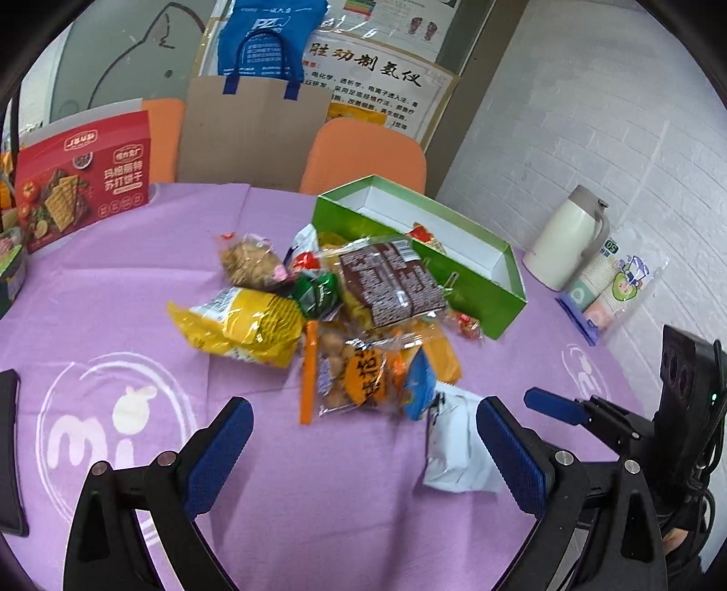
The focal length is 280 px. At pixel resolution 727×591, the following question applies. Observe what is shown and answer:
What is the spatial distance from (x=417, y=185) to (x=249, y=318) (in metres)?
0.77

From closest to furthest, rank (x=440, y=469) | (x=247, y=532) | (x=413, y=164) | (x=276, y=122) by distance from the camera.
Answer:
(x=247, y=532) → (x=440, y=469) → (x=276, y=122) → (x=413, y=164)

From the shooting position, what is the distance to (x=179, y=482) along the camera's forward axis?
2.21 inches

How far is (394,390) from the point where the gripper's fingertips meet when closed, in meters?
0.07

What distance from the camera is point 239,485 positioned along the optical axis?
0.14m

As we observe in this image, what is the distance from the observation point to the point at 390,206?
0.48 metres

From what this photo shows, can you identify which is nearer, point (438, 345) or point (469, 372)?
point (438, 345)

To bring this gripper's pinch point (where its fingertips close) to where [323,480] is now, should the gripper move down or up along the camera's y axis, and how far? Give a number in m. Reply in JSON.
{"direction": "down", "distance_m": 0.070}

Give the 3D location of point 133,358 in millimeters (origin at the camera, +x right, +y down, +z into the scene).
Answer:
(-182, 31, 163)

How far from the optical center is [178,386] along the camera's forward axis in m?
0.17

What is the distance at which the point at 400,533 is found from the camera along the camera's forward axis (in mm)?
145

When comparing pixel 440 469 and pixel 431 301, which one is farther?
pixel 431 301

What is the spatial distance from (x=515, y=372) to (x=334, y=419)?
9.10 inches

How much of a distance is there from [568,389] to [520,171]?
2.407 feet

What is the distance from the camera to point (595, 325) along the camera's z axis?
0.45 meters

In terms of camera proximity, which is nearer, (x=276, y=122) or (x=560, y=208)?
(x=560, y=208)

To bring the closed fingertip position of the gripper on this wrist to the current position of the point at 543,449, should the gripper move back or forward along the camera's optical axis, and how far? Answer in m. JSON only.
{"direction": "back", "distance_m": 0.061}

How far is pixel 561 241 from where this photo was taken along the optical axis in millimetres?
502

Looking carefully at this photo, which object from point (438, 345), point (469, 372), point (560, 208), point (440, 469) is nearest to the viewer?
point (440, 469)

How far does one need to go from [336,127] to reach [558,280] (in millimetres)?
685

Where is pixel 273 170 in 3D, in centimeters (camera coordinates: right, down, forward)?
(-27.2, -44.1, 71.5)

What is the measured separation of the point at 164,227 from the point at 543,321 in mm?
609

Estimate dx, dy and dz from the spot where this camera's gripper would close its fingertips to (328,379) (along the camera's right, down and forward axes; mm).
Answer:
(-24, 6, 55)

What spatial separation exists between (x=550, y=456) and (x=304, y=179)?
0.76 meters

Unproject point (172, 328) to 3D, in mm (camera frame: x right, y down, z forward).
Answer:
(-163, 7, 197)

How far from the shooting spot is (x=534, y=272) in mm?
574

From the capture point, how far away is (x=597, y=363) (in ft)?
1.32
